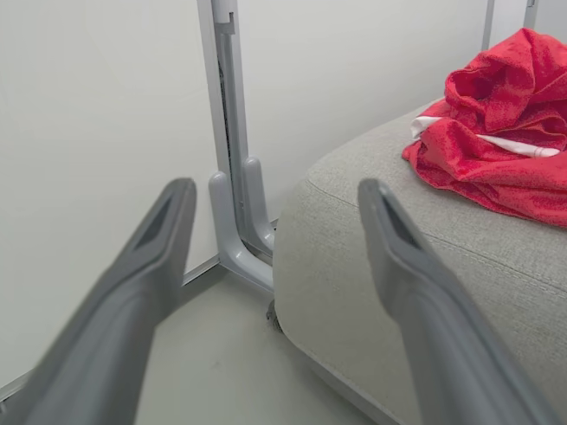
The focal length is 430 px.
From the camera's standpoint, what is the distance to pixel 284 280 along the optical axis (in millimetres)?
554

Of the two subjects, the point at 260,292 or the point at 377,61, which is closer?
the point at 260,292

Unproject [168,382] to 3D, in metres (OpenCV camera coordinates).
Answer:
(-0.176, 0.259, 0.687)

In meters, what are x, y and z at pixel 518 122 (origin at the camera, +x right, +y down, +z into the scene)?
(0.219, -0.083, 0.382)

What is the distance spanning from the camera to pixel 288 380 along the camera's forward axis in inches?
26.77

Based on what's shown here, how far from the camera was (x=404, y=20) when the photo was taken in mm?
1010

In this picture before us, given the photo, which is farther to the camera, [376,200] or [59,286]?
[59,286]

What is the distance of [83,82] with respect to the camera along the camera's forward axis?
1.735 ft

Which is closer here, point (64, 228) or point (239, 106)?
point (64, 228)

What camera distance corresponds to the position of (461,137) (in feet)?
1.29

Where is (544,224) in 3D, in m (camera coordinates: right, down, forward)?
(0.220, 0.010, 0.355)

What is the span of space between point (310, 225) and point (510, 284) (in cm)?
21.6

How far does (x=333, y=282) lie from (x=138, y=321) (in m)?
0.41

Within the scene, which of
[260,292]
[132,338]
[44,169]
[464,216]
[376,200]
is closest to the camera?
[132,338]

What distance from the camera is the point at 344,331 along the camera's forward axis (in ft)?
1.60

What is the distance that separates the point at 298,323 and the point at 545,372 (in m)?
0.29

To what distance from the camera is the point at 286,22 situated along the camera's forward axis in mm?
736

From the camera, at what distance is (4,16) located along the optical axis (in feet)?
1.45

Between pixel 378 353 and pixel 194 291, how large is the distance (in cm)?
48.1

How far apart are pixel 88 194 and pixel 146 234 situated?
0.56 metres

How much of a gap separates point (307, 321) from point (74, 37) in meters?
0.45

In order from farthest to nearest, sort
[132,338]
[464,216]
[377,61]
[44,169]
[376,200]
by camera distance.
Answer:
[377,61]
[44,169]
[464,216]
[376,200]
[132,338]

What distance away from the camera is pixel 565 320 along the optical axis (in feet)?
1.04
